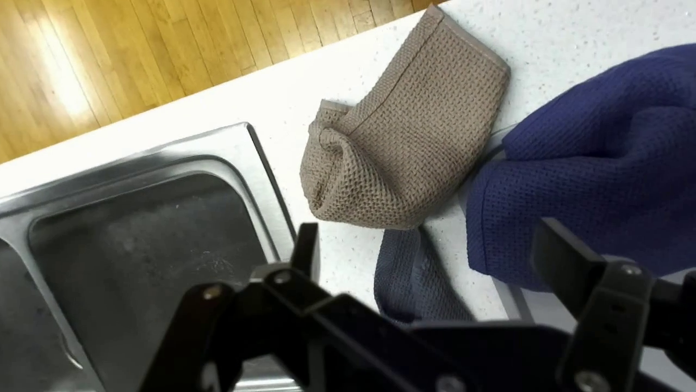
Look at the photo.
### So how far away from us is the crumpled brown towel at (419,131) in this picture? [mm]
347mm.

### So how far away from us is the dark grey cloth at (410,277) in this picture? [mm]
399mm.

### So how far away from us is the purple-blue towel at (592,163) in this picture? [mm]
271mm.

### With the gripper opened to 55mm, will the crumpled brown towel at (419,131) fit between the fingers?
No.

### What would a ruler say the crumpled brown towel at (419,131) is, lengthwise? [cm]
19.5cm.

